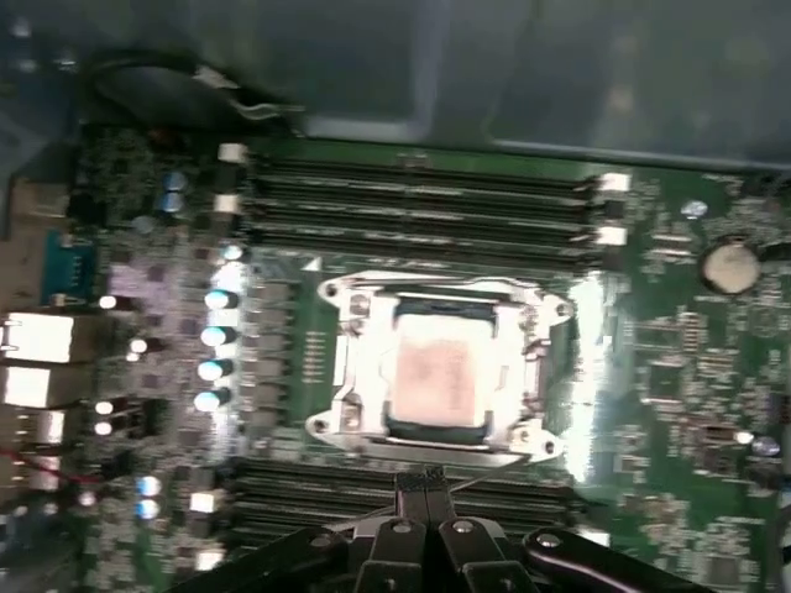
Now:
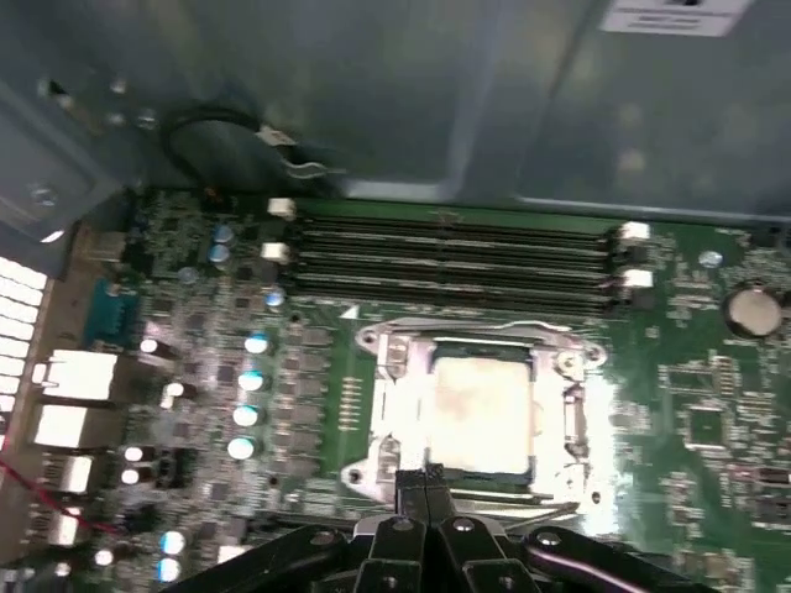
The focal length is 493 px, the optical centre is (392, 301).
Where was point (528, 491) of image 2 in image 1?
[484, 442]
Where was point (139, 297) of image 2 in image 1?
[95, 247]
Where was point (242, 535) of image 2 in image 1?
[213, 482]
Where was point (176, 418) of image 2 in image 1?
[144, 370]
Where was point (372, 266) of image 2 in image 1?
[335, 215]
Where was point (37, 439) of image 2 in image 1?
[6, 399]
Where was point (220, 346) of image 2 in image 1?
[182, 299]
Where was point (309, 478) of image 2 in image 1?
[275, 427]
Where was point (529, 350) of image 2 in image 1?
[494, 306]
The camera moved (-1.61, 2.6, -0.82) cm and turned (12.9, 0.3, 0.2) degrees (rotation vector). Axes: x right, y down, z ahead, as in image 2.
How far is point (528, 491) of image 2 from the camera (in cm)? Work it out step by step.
Same point in image 1: (484, 442)
Lens distortion: small
With the camera's turn undone = (484, 442) rotated by (-12.9, -0.3, -0.2) degrees = (491, 572)
Parallax in y = 572 − 491 = 81 px
Pixels from centre = 572 − 301 = 271 px
Depth = (focal length × move down − pixels from centre × move ahead) ÷ parallax = (493 × 2.6 − 271 × (-0.82)) ÷ 81 = (1281.8 − (-222.22)) ÷ 81 = 1504.02 ÷ 81 = 18.6 cm
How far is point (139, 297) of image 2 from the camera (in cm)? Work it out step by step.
Same point in image 1: (95, 247)
Lens distortion: small
With the camera's turn undone = (95, 247) rotated by (-12.9, -0.3, -0.2) degrees = (91, 360)
Parallax in y = 360 − 297 = 63 px
Pixels from centre = 360 − 301 = 59 px
Depth = (focal length × move down − pixels from centre × move ahead) ÷ parallax = (493 × 2.6 − 59 × (-0.82)) ÷ 63 = (1281.8 − (-48.38)) ÷ 63 = 1330.18 ÷ 63 = 21.1 cm
